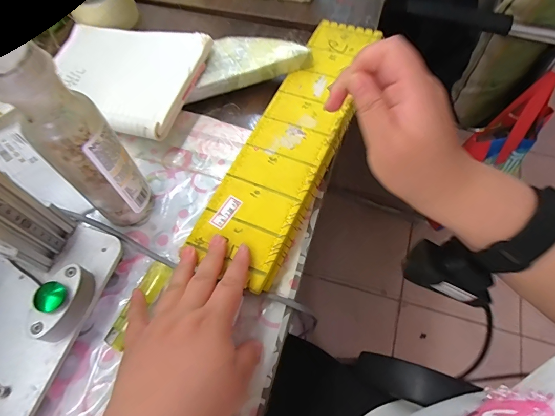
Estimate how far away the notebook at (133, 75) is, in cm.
41.9
